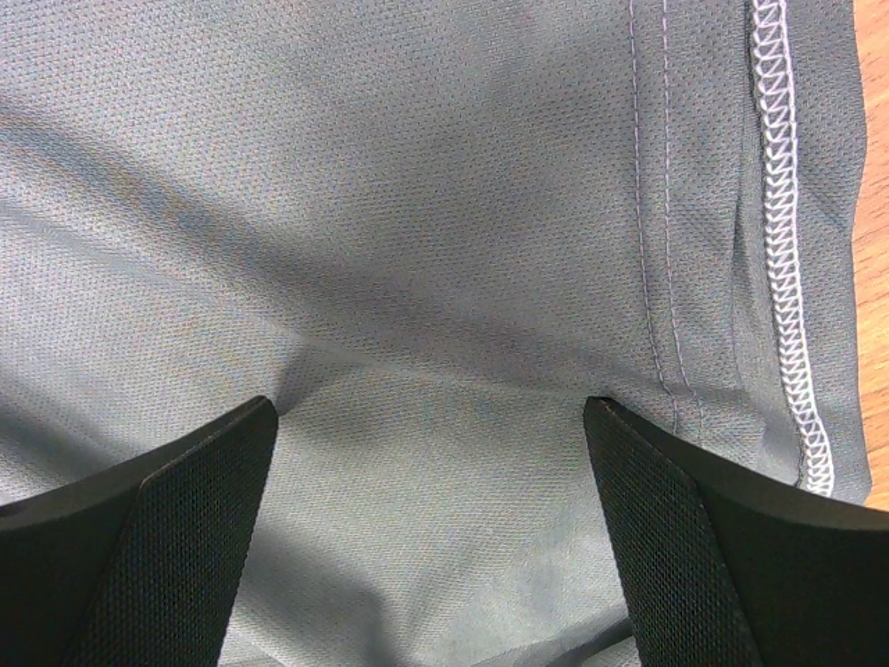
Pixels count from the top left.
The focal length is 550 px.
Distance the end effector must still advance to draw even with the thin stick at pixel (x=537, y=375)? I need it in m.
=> not in frame
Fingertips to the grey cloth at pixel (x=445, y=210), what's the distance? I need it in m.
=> about 0.054 m
